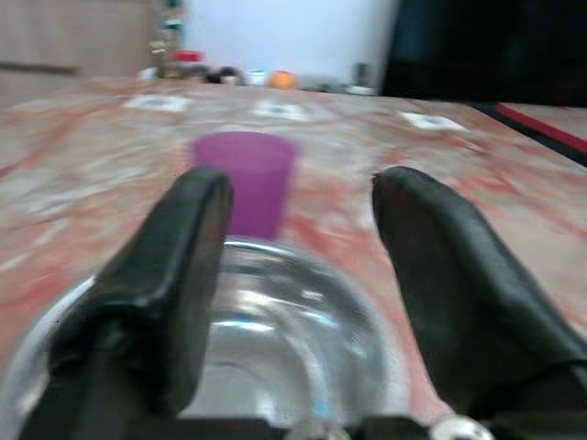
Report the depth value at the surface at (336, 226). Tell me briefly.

Looks like 12.9 inches.

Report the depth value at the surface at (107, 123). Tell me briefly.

Looks like 21.3 inches.

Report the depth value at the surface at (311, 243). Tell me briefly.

Looks like 11.9 inches.

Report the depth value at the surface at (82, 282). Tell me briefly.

Looks like 6.9 inches.

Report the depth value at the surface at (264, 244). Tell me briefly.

Looks like 8.2 inches.

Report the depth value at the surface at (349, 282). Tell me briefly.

Looks like 7.6 inches.

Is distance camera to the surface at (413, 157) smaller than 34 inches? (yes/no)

Yes

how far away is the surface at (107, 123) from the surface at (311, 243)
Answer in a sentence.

The distance is about 15.8 inches.

